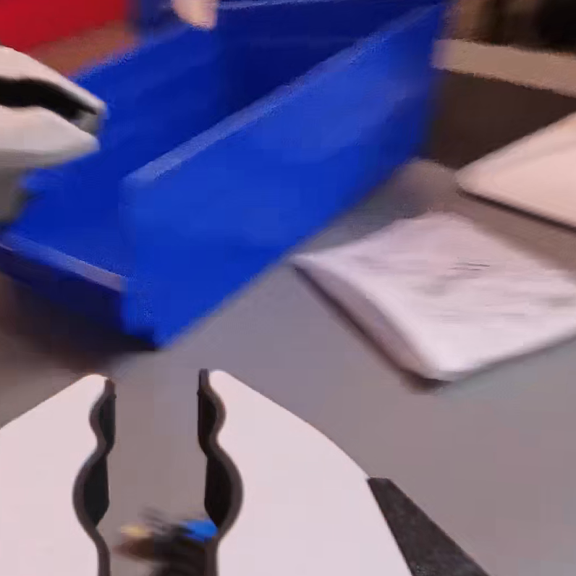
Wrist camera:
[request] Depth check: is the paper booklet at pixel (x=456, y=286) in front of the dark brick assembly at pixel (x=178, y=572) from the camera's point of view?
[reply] No
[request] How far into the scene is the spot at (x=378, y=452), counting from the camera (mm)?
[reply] ~253 millimetres
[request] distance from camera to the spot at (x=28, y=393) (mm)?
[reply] ~305 millimetres
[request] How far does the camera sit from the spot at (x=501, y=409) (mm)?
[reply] ~271 millimetres
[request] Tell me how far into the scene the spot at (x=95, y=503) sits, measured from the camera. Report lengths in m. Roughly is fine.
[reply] ~0.09 metres
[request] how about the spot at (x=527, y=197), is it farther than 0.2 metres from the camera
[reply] Yes
